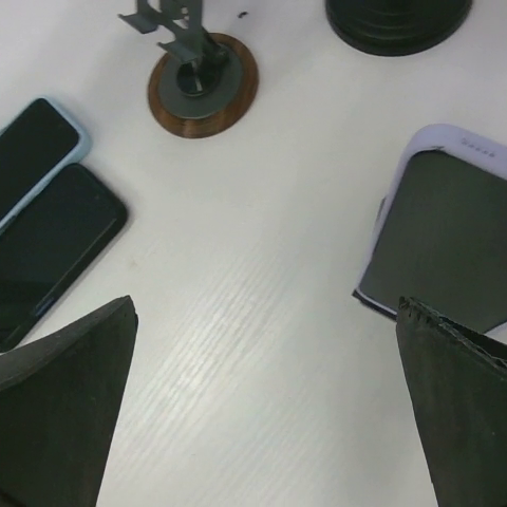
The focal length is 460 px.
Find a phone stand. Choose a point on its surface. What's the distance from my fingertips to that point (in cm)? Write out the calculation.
Where the fingertips would meet: at (264, 306), depth: about 15.0 cm
Phone stand: at (204, 78), depth: about 35.6 cm
Ahead = object depth - fingertip depth = 35.6 - 15.0 = 20.6 cm
Right of the fingertips: about -4.9 cm
Down from the fingertips: about -15.5 cm
Total distance = sqrt(ahead^2 + right^2 + down^2) = sqrt(20.6^2 + (-4.9)^2 + (-15.5)^2) = 26.2 cm
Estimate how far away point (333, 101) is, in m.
0.342
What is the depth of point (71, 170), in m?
0.364
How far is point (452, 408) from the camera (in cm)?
10.3
